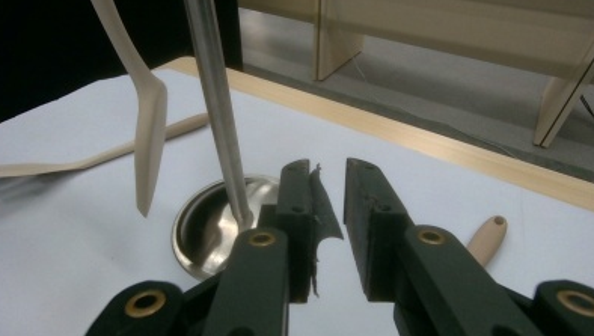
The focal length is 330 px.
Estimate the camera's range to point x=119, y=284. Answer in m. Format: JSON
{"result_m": 0.303}
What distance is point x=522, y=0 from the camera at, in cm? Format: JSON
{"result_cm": 121.7}
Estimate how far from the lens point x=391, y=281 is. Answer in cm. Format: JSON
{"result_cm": 8.1}
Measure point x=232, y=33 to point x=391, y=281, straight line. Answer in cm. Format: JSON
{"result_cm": 152.0}
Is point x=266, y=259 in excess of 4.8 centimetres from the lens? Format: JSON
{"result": true}
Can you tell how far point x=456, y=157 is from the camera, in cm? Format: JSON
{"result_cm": 45.6}
